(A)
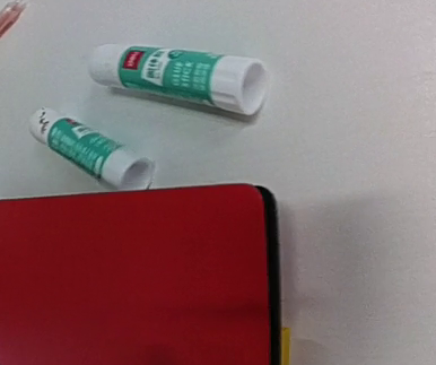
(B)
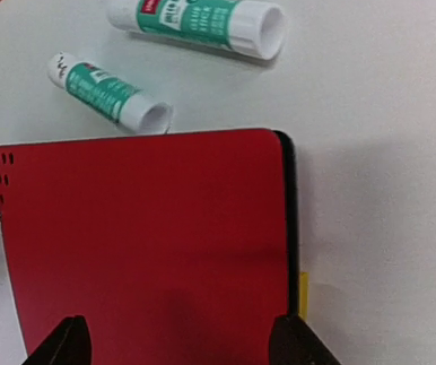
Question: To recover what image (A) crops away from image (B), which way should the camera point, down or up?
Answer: Down

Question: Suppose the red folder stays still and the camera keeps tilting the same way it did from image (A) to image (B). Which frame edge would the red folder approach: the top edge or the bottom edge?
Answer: The top edge

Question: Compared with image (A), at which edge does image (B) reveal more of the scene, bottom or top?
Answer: Bottom

